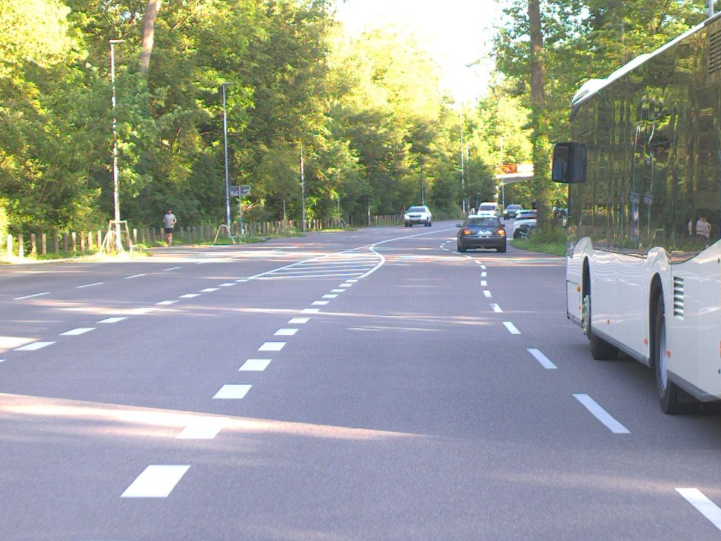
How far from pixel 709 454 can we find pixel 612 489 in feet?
5.98

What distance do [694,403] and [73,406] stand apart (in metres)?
4.83

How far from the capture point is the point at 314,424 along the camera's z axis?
14.7 m

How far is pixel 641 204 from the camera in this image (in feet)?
59.0

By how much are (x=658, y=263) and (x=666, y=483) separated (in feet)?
16.3

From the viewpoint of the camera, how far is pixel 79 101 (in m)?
77.2

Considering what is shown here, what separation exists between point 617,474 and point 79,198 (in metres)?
69.2

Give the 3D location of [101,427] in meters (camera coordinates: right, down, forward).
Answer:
(-1.84, 1.11, 14.49)

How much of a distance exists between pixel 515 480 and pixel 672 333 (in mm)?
3989

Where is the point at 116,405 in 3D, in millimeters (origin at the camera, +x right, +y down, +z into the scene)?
(-1920, 1053, 16040)

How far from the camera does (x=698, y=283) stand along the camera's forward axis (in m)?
14.1

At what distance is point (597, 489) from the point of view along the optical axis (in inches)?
444

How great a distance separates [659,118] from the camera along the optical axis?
16644mm

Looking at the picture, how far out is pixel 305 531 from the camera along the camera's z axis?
9749mm

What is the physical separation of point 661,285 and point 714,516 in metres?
5.94

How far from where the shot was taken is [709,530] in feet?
32.4

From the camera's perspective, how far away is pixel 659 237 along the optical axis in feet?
54.7

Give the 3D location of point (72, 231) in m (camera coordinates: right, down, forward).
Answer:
(-10.71, -1.46, 75.88)
